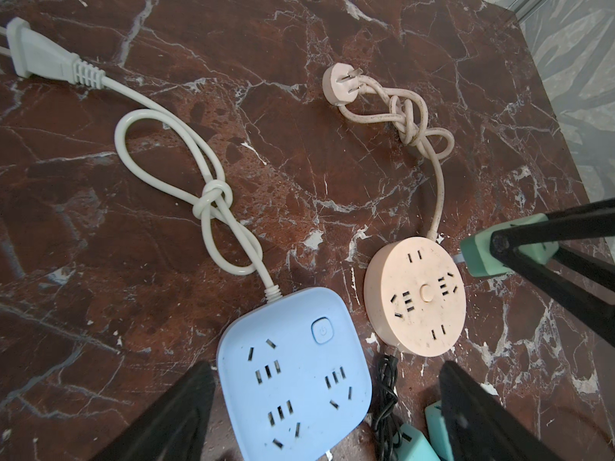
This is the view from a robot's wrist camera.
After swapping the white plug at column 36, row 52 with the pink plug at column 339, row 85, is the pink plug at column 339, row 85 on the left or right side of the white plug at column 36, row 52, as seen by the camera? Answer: Left
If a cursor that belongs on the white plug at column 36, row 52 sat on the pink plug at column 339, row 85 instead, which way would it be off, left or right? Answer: Right
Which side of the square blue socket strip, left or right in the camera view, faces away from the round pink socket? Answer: Left
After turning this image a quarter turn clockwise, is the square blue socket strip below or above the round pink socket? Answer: Above
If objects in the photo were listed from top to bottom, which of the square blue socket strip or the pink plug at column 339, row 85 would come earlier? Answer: The pink plug
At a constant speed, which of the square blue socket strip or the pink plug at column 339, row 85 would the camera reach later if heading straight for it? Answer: The pink plug
